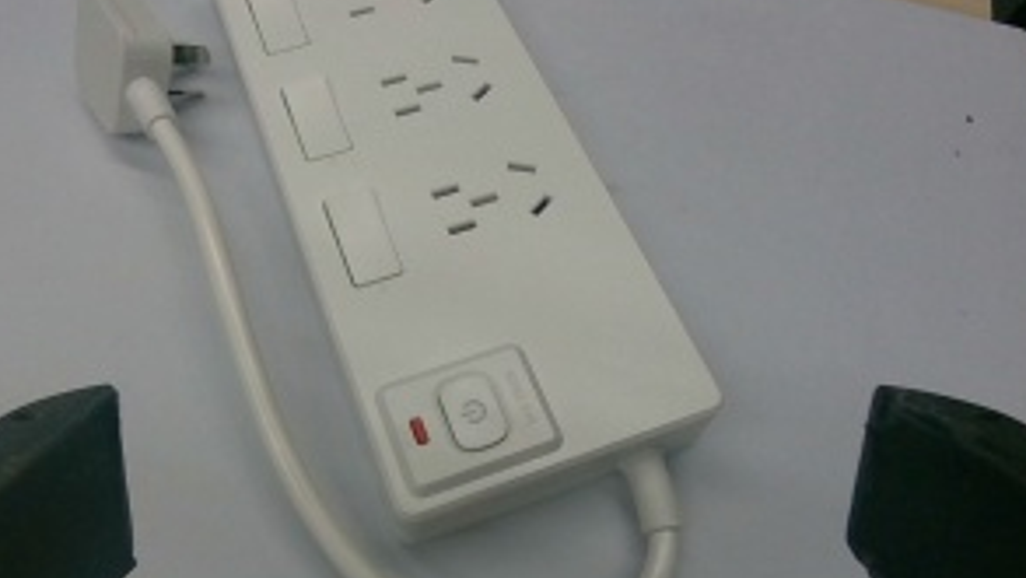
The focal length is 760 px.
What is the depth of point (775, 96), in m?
0.26
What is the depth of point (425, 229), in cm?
20.4
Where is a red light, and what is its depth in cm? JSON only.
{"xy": [418, 432], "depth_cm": 17.8}
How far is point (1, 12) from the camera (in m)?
0.28
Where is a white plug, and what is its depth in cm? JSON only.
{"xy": [117, 50], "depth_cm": 22.2}
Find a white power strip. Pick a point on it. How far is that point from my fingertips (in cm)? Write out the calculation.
Where the fingertips would meet: pixel (475, 407), depth ≈ 11.2 cm
White power strip: pixel (453, 208), depth ≈ 20.7 cm
Forward = object depth - fingertip depth = 20.7 - 11.2 = 9.5 cm
Right of the fingertips ≈ 0.2 cm
Down from the fingertips ≈ -4.9 cm
Total distance = √(forward² + right² + down²) = √(9.5² + 0.2² + (-4.9)²) = 10.7 cm
